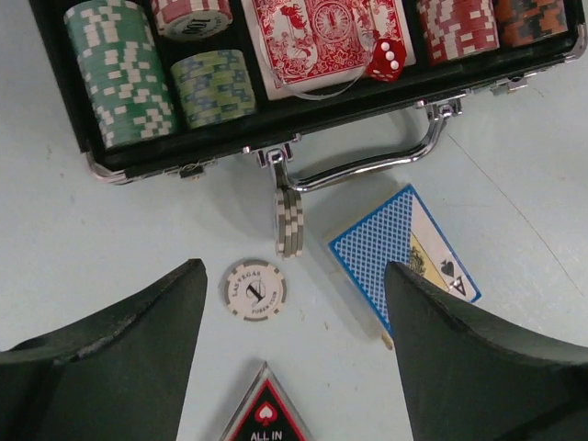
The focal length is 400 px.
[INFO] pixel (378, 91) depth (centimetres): 21.2
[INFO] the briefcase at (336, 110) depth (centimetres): 21.7
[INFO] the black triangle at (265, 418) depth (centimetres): 25.9
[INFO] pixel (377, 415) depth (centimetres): 27.7
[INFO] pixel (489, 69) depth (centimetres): 22.5
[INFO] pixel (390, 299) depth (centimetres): 14.0
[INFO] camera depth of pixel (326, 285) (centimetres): 26.3
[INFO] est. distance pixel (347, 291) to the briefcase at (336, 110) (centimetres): 11.9
